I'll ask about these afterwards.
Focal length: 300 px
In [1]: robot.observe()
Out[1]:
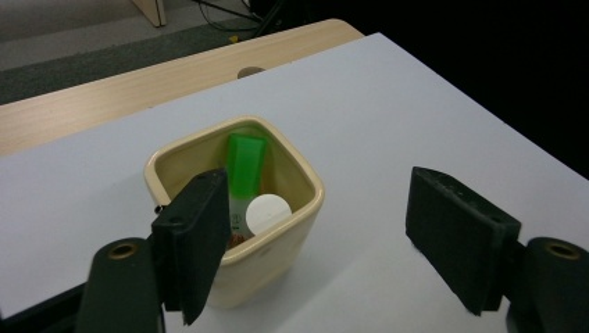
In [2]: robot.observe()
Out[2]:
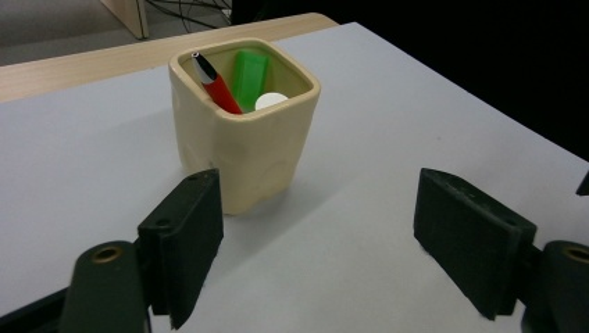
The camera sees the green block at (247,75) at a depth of 22.9 cm.
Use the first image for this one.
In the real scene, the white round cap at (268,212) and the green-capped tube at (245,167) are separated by 3.7 cm, point to point.
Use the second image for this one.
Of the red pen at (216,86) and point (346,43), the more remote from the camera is point (346,43).
